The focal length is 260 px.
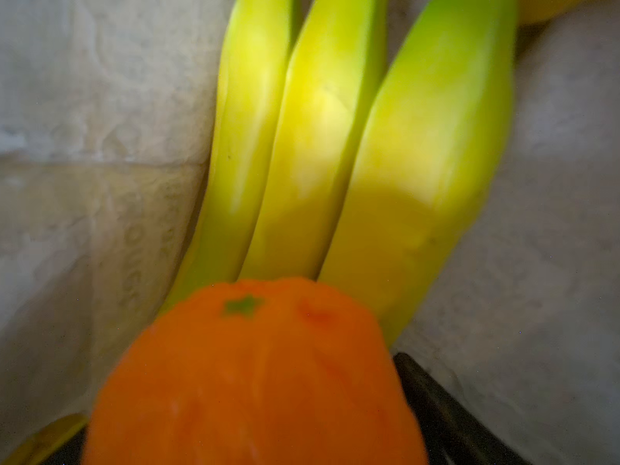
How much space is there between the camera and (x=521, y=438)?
0.288 ft

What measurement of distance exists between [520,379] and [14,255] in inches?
5.80

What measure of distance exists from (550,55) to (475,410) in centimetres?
10.7

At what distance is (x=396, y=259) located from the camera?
0.265ft

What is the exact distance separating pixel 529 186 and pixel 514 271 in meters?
0.03

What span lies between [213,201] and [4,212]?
5.9cm

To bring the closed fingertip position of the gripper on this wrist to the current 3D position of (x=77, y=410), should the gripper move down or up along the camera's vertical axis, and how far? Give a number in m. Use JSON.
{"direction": "down", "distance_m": 0.018}

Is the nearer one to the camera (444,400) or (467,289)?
(444,400)

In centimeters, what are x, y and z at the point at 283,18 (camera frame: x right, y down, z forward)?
(-0.8, -6.2, 7.8)

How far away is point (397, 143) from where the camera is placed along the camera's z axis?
0.07 metres

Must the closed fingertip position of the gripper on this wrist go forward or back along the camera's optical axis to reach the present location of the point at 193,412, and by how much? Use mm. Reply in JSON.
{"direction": "back", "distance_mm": 49}

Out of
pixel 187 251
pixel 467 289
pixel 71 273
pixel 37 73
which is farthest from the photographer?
pixel 187 251

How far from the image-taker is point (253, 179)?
0.09 m

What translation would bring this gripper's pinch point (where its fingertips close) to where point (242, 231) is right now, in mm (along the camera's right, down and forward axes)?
(-14, -47, 5)

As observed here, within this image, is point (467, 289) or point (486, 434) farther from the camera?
point (467, 289)

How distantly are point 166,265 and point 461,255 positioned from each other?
122mm

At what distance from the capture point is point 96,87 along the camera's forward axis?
6.4 centimetres

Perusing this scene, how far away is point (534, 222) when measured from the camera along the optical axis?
8.9cm

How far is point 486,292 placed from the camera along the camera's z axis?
0.10 m

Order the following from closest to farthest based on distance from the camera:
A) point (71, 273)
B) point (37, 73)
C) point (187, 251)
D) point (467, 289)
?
point (37, 73), point (71, 273), point (467, 289), point (187, 251)

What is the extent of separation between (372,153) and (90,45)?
3.11 inches

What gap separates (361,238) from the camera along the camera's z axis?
83 mm

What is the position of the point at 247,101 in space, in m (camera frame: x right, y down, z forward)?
(-0.021, -0.041, 0.084)

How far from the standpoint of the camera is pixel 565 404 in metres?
0.08

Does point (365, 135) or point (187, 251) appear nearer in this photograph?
point (365, 135)

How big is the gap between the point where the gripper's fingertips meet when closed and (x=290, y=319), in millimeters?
43

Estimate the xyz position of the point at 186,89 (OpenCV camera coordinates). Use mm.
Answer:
(-44, -48, 87)
